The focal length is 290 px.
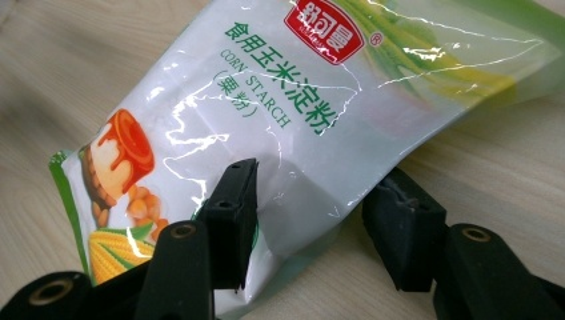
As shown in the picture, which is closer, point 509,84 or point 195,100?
point 509,84

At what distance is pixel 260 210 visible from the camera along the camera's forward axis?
3.54 inches

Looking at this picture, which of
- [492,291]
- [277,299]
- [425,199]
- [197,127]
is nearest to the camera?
[492,291]

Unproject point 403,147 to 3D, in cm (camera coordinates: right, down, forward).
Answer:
(3.6, -0.4, 8.5)

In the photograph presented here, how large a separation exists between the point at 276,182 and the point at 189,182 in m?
0.03

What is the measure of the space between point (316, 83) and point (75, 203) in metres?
0.10

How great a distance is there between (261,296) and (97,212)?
0.06m

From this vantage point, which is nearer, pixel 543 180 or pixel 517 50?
pixel 517 50

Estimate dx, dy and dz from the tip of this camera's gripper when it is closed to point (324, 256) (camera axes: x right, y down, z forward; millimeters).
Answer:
(9, 32, 8)

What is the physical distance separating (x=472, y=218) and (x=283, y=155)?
0.242 ft

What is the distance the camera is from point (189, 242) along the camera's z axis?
0.06 m

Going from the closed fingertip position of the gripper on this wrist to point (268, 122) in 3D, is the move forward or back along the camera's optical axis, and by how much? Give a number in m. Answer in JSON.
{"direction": "back", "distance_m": 0.018}

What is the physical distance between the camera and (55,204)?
0.19 metres

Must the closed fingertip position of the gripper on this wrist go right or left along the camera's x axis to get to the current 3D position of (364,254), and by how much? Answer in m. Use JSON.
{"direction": "right", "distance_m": 0.024}

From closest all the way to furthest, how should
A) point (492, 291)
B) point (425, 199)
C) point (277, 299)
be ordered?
point (492, 291) < point (425, 199) < point (277, 299)

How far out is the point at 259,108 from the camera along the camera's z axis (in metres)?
0.10

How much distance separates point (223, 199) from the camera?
0.07m

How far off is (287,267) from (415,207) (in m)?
0.04

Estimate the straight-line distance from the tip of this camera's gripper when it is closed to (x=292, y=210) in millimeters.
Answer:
25

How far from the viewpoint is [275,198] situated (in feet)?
0.30

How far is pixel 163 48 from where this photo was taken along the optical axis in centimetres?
19.1

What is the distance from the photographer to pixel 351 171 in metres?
0.09

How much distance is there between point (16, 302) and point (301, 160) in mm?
71

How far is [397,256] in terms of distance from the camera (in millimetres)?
74

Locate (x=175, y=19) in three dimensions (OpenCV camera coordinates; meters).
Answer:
(-0.072, -0.096, 0.194)

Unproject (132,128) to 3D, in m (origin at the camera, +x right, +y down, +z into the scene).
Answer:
(-0.052, -0.011, 0.101)

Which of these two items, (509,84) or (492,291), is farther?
(509,84)
